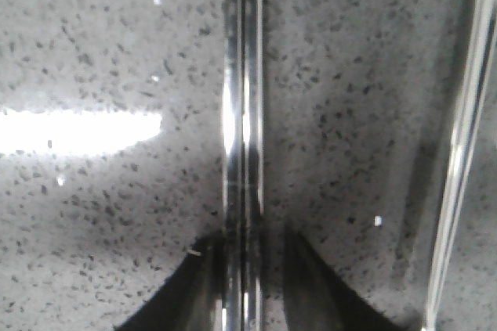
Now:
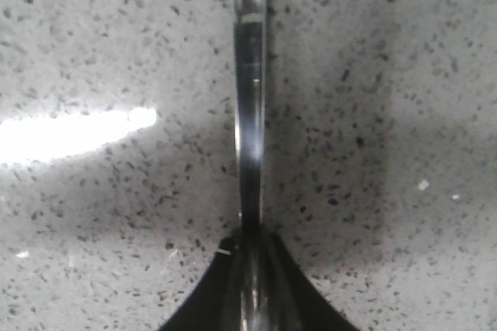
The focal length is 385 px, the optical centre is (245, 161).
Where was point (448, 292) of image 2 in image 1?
out of view
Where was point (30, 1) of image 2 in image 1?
out of view
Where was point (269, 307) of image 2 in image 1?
on the gripper
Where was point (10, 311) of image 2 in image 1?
hidden
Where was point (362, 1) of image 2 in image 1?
out of view
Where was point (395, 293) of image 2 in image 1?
out of view
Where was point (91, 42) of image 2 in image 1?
[341, 9]
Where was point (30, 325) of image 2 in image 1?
hidden
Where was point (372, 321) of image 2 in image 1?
out of view
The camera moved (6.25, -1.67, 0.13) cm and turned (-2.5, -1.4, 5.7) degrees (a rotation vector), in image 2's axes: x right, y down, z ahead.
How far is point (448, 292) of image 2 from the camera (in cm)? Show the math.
In image 1: out of view, so can't triangulate
Depth: about 14.0 cm
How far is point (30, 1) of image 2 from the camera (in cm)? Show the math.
In image 1: out of view, so can't triangulate
Depth: about 9.4 cm
